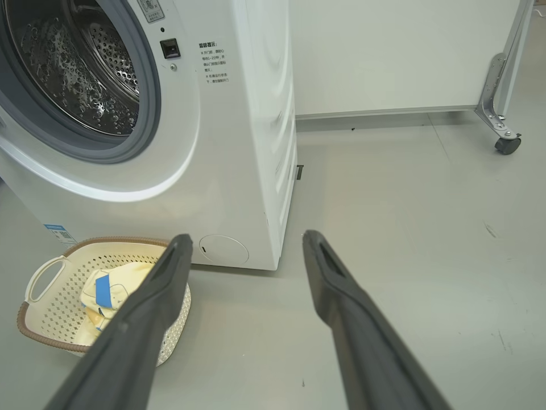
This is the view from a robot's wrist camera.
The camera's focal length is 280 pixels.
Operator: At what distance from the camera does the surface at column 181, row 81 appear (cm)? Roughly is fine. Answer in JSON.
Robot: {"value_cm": 37}
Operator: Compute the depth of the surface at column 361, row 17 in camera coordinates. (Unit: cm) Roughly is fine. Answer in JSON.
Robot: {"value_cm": 81}
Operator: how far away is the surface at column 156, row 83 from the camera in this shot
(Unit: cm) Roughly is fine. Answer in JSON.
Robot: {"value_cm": 38}
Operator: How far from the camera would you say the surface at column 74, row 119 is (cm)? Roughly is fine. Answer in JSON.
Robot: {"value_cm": 50}
